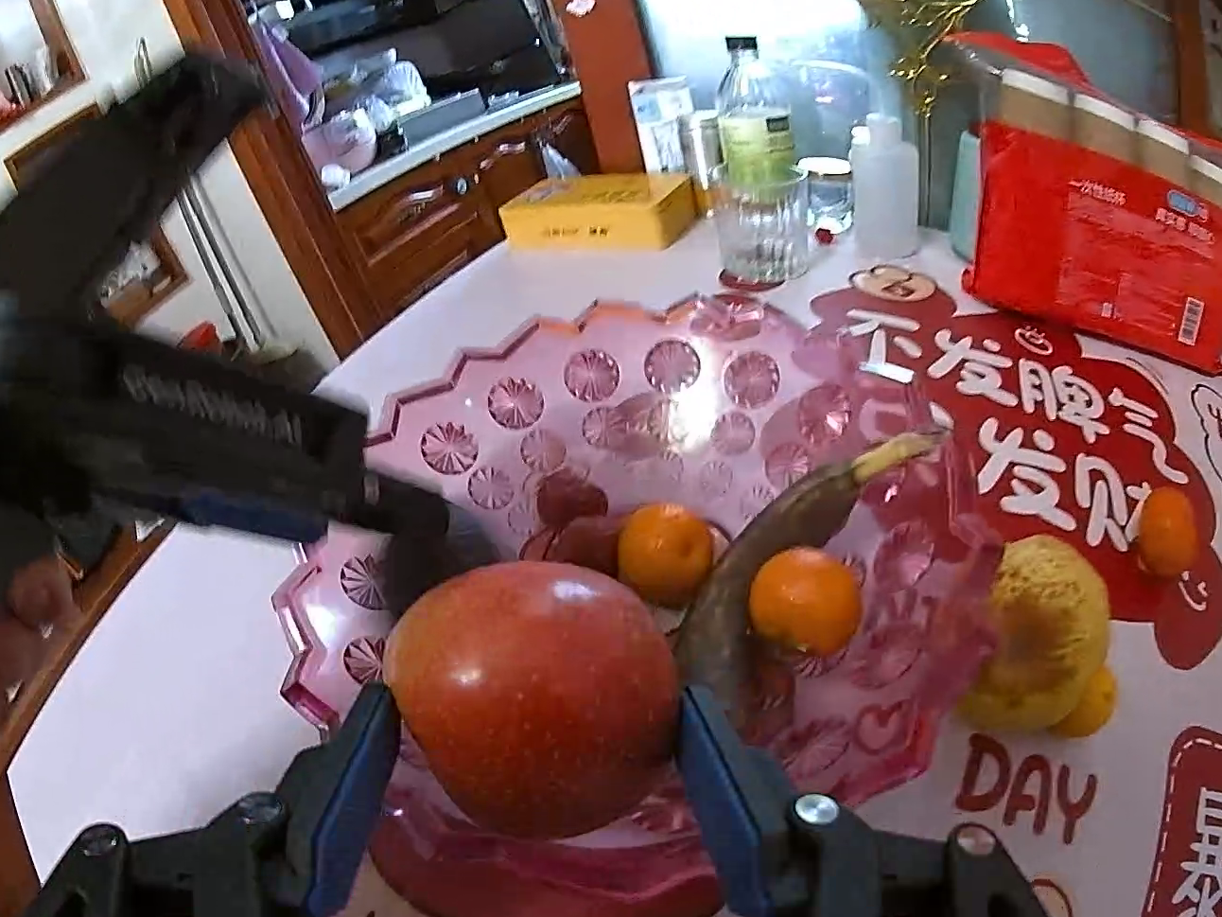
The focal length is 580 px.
To make the red apple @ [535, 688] bump the orange @ [804, 594] by a sideways shove, should the shove go leftward or rightward, as the camera sees it? -> Rightward
A curtain drawn across the picture starting from the left side would cover which first, the orange @ [804, 594] or the red apple? -> The red apple
If a depth image from this camera shows near things brighter, would the orange @ [804, 594] appear darker than the red apple? -> Yes
Would the orange @ [804, 594] need a longer hook than the red apple to pull it in to the camera? -> Yes
